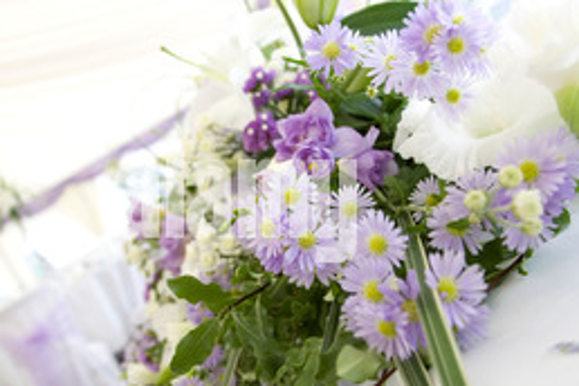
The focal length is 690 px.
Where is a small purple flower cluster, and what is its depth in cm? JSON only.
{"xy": [355, 259], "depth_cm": 45.2}
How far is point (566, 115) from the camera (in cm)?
44.1
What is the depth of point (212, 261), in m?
0.632
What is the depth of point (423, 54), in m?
0.473
